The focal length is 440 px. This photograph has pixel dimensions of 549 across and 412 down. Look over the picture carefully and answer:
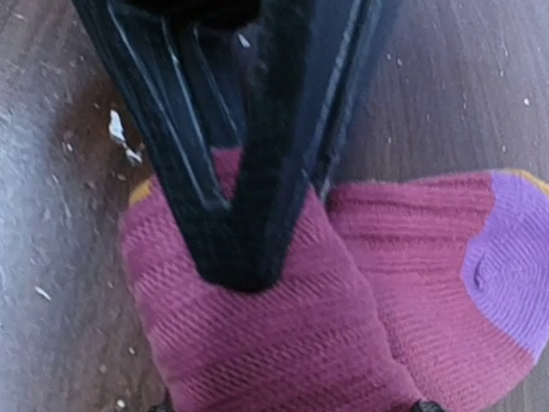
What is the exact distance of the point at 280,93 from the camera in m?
0.069

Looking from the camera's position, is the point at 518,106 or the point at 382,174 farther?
the point at 518,106

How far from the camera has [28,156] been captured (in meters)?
0.108

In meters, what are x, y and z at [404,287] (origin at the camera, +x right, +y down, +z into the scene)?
(0.036, 0.023, 0.120)

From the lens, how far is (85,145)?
0.115m

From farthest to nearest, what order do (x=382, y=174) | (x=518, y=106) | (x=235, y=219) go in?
1. (x=518, y=106)
2. (x=382, y=174)
3. (x=235, y=219)

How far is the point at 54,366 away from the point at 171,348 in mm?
36

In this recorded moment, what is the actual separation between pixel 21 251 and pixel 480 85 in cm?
20.7

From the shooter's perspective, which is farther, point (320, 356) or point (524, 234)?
point (524, 234)

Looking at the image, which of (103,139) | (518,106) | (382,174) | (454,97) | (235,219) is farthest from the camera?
(518,106)

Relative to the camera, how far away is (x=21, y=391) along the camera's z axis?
8.8 cm

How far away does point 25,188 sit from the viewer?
0.344 feet

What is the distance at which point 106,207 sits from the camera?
112 mm

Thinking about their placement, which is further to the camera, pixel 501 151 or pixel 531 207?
pixel 501 151

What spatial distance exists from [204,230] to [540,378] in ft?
0.507

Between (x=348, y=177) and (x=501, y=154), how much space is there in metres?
0.091

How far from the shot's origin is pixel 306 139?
7.5cm

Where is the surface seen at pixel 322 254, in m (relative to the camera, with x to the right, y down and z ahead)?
(0.009, 0.009, 0.086)

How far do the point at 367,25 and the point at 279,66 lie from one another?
0.026 m

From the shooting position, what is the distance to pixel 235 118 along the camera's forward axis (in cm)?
9.8

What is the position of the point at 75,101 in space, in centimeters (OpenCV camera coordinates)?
(-5.8, -3.0, 11.8)

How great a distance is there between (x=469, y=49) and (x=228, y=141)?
0.177 metres

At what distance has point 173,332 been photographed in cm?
8.3
